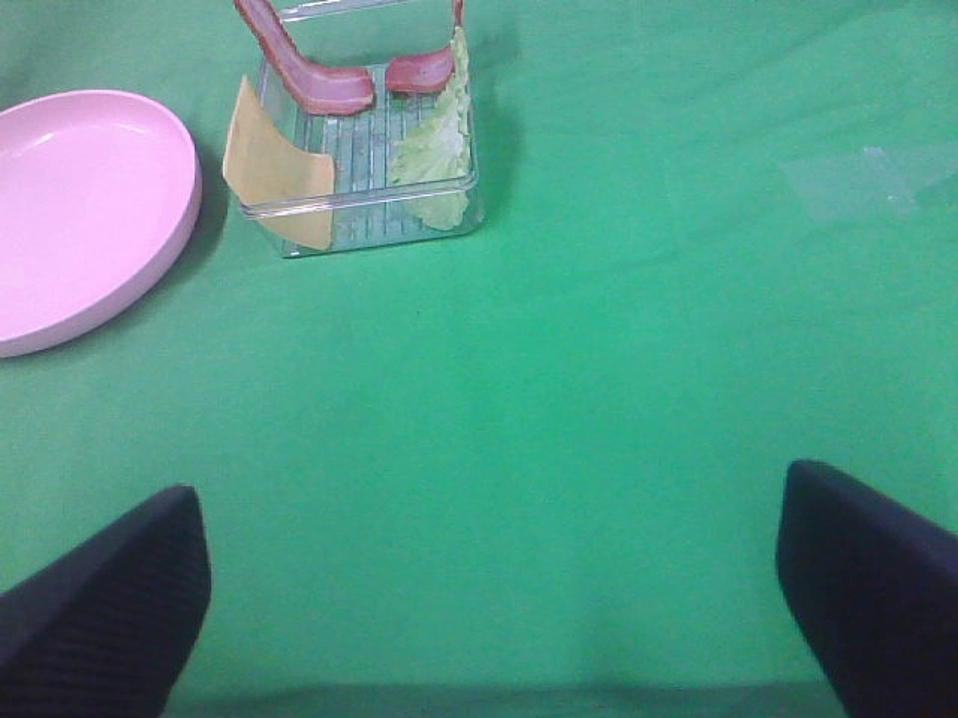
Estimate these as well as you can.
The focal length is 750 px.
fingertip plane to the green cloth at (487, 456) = 8 inches.
